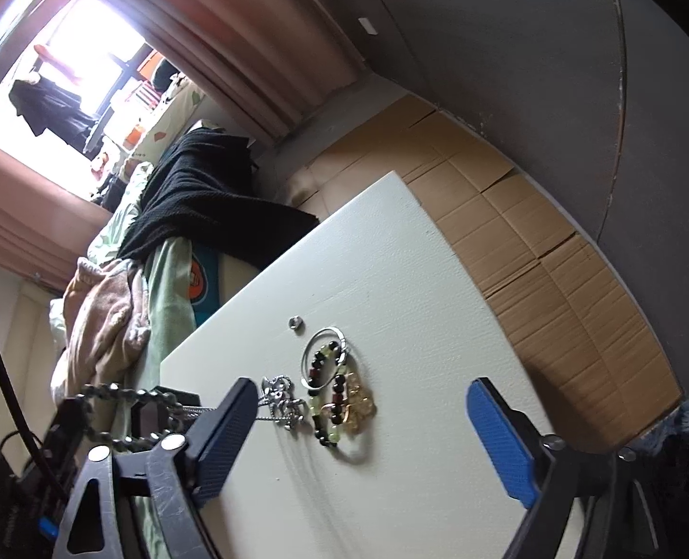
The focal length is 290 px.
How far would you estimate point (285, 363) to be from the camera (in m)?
0.24

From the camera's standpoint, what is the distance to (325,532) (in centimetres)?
15.8

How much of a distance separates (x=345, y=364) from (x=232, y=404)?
129 millimetres

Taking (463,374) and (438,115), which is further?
(438,115)

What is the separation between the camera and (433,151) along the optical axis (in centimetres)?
84.8

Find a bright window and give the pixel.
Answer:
(89, 71)

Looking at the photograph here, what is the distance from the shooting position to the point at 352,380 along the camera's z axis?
194 mm

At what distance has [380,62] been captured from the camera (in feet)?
3.51

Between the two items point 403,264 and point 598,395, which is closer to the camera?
point 403,264

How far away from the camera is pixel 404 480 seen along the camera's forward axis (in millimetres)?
149

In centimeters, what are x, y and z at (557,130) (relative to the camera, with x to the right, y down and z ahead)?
(39.2, -29.4, 39.2)

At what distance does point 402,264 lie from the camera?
0.21 meters

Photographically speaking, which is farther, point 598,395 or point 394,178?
point 598,395

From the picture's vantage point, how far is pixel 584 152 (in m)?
0.35

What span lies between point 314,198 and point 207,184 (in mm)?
401

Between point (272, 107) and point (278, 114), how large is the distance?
54 mm

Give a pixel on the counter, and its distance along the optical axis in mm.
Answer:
(404, 280), 208 mm

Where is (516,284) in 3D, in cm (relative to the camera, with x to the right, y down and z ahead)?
(36.8, 0.5, 55.4)

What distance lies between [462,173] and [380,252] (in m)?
0.67
